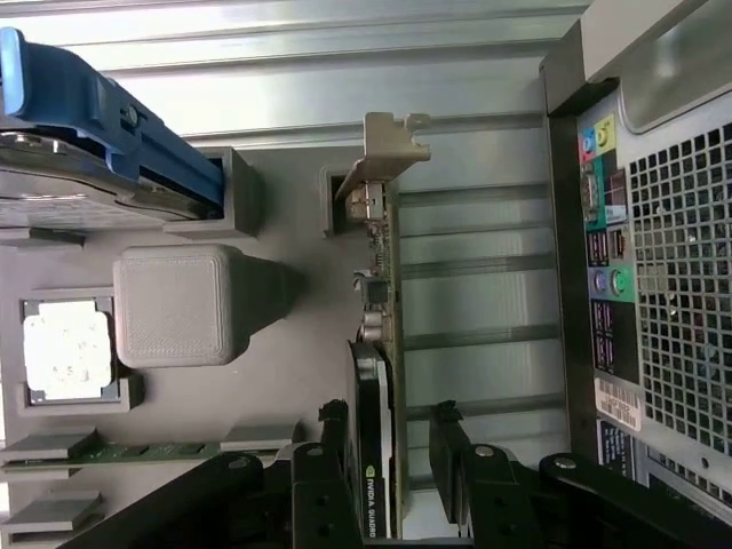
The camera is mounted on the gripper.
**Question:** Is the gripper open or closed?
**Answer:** The gripper is open, with its two fingers apart.

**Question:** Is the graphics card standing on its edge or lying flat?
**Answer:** The graphics card is standing upright on its edge.

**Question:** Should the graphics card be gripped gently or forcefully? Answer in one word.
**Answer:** Gently

**Question:** Guess how far the gpu at x=382, y=286 is from the lens.
**Answer:** 16.9 cm

**Question:** So how far away from us is the point at x=316, y=33 in this picture?
**Answer:** 24.7 cm

**Question:** What distance separates the spot at x=286, y=378 from the camera?
**Answer:** 24.5 cm

